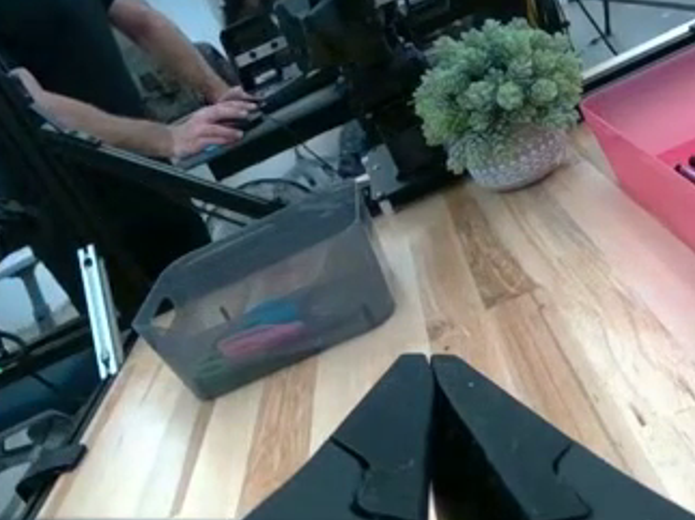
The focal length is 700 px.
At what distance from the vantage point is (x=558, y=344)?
0.411 meters

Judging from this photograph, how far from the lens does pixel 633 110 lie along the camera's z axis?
0.558 m

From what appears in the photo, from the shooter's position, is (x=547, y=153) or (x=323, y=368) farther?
(x=547, y=153)

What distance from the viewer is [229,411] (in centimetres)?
52.8

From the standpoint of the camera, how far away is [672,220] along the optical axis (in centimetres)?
43.6

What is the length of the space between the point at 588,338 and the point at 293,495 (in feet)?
1.207

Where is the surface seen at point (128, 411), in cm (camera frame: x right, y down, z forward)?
(-19.0, 13.2, 61.3)

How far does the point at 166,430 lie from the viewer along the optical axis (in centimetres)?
54.6

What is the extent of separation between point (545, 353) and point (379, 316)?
15.6 centimetres

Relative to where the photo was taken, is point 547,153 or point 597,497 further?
point 547,153

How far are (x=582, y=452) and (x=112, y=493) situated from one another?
49.2cm

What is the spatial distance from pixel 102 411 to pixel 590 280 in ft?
1.445

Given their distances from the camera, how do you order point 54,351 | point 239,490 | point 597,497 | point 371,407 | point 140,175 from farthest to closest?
point 54,351, point 140,175, point 239,490, point 371,407, point 597,497

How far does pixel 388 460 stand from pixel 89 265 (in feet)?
2.518

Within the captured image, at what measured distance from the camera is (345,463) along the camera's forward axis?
2.75 inches

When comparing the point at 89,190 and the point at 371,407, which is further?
the point at 89,190

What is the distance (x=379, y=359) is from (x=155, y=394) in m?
0.234

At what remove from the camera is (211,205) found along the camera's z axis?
763 millimetres

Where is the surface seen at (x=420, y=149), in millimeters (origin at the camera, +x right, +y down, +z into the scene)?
(77, -116, 736)

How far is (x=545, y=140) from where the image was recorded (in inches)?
23.54

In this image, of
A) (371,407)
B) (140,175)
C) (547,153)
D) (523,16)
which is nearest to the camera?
(371,407)

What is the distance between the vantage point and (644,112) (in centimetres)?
55.8

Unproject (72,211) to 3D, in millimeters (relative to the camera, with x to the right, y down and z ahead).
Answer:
(-299, -53, 772)
